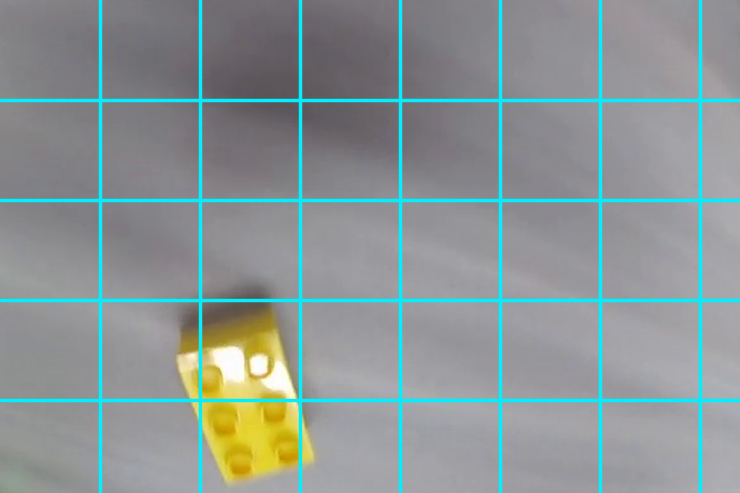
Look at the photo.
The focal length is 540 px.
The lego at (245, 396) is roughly 31 mm across.
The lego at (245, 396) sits 156 mm from the camera.
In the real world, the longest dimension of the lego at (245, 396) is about 51 mm.
